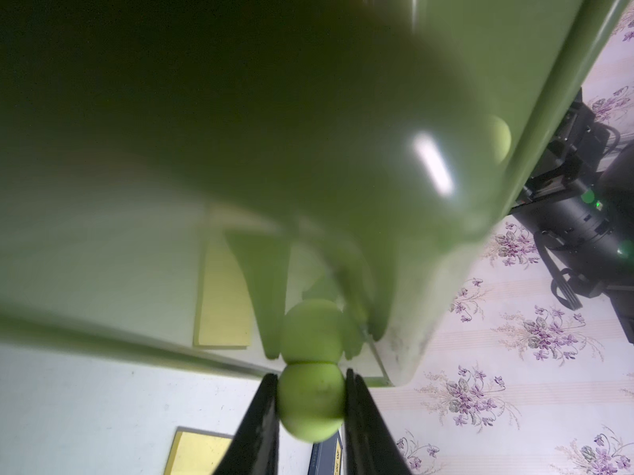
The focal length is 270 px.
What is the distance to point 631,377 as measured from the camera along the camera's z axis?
56.1cm

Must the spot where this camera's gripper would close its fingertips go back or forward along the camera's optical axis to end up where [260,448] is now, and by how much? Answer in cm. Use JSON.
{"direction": "back", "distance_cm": 3.3}

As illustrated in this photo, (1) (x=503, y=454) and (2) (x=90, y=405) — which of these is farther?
(1) (x=503, y=454)

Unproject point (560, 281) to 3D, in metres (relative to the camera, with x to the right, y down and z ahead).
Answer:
(0.220, 0.037, 0.239)

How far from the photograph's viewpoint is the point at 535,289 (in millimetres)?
662

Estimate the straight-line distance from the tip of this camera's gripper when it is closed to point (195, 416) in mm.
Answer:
143

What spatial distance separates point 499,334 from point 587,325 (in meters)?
0.19

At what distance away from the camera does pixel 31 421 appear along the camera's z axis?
10.7cm

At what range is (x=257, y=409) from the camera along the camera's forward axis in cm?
7.3

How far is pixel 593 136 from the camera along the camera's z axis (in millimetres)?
191

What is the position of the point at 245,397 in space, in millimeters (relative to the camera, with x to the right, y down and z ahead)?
(-66, 138, 248)

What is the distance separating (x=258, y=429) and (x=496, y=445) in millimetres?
747

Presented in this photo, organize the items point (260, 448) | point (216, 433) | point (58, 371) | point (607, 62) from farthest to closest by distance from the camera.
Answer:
1. point (607, 62)
2. point (216, 433)
3. point (58, 371)
4. point (260, 448)

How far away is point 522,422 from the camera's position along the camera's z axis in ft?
1.89

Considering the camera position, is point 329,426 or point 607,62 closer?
point 329,426

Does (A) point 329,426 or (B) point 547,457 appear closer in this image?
(A) point 329,426

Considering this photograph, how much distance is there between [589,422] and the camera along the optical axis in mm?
551

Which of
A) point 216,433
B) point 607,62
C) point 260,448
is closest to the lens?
point 260,448

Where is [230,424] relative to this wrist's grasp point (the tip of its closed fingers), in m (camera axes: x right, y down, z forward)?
(-0.072, 0.096, 0.127)

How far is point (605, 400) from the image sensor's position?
55.8 centimetres

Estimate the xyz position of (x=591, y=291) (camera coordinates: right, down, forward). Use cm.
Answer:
(23.3, 4.3, 22.4)

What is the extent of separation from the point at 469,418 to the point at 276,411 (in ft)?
2.35

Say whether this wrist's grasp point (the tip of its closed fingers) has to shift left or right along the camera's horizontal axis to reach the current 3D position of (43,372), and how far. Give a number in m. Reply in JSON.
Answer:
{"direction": "left", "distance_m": 0.115}

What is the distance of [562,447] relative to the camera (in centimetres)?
54.8

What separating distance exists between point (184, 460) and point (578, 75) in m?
0.26

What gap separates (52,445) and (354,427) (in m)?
0.13

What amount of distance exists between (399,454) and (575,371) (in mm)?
797
